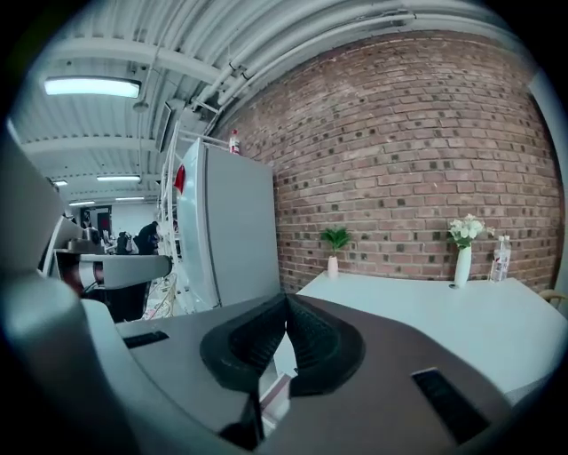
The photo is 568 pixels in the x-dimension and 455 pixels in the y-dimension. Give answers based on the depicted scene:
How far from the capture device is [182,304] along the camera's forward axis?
125.6 cm

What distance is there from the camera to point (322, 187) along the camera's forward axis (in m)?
0.808

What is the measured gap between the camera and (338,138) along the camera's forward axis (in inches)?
27.73

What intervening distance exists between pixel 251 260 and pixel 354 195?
2.355ft

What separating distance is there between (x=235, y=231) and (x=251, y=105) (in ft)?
4.781

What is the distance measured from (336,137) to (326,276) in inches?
33.62

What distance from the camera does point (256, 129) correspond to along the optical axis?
44.31 inches

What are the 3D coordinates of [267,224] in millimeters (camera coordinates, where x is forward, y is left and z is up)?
(919, 126, 25)

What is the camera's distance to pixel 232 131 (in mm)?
1390

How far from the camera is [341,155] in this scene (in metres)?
0.712

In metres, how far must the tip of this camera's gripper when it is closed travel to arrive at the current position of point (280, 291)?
1.044

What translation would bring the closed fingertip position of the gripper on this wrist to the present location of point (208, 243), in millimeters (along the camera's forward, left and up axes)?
(473, 360, -18)

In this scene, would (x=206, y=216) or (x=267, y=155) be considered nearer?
(x=206, y=216)

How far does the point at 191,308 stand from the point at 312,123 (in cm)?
172.1

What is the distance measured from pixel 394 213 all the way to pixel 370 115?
1.932 ft

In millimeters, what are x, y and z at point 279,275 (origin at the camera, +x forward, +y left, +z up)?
(1016, 52, -369)

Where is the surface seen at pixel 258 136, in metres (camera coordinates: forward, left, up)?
(1.116, 0.257, 0.869)

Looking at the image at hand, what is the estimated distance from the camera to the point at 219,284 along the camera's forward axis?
0.615 meters

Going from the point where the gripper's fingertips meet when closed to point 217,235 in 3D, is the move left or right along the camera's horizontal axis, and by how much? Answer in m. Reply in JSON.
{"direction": "left", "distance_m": 0.329}

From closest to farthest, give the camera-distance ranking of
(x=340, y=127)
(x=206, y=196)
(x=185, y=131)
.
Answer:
(x=206, y=196) → (x=340, y=127) → (x=185, y=131)

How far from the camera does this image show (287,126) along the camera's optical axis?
0.912 m

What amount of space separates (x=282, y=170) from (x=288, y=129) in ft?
1.109

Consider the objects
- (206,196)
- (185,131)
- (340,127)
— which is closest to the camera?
(206,196)

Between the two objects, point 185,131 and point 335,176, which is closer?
point 335,176

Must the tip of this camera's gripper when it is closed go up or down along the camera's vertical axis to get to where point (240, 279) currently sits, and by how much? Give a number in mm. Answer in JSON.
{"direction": "down", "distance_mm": 243}

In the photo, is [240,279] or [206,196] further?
[240,279]

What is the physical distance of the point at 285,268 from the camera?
1.050 meters
